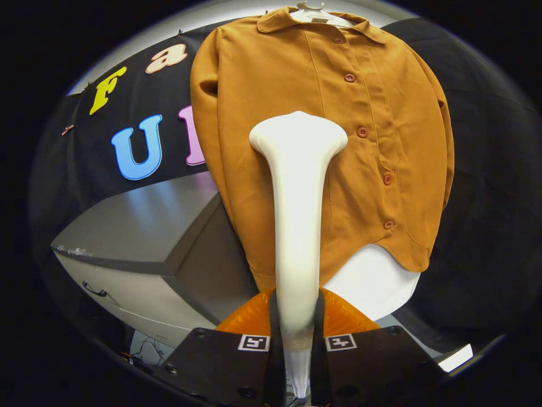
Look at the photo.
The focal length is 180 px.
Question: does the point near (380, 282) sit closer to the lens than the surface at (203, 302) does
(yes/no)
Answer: No

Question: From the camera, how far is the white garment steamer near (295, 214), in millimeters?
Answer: 124

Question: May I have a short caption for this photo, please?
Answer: Gripper holding a white tool before a hanging shirt

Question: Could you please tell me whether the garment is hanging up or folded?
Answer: Hanging up

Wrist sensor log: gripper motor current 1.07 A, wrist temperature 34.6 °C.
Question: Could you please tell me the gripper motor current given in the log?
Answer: The gripper motor current is 1.07 A.

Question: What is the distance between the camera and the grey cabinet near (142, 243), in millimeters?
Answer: 139

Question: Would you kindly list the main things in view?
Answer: Shirt, hanger, white handheld tool, gripper, cabinet, colourful letters, black cloth

